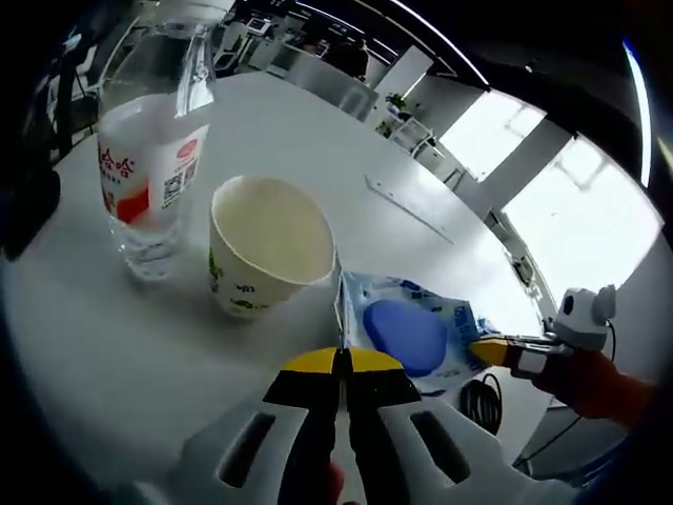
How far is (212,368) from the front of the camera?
0.359 ft

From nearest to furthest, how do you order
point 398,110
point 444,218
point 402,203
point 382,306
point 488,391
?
point 382,306, point 488,391, point 402,203, point 444,218, point 398,110

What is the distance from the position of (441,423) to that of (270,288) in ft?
0.29

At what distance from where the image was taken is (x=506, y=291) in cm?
64.7

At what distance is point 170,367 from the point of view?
9.2cm

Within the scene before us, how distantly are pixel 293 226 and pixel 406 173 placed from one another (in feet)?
2.06

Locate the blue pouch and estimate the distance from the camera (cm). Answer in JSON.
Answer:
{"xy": [408, 335], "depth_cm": 18.6}

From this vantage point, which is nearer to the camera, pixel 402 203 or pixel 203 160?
pixel 203 160

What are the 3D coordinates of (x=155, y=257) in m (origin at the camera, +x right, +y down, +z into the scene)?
(-0.112, 0.004, 0.097)

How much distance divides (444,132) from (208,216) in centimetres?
500.2

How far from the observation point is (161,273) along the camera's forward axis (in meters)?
0.11

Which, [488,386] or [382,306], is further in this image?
[488,386]

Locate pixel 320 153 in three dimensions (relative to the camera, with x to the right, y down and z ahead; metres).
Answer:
(-0.043, -0.183, 0.385)

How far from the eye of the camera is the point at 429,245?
16.33 inches

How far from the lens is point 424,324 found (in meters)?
0.21

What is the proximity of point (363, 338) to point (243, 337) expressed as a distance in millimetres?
88

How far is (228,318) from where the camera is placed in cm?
13.7

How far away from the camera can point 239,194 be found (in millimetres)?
112
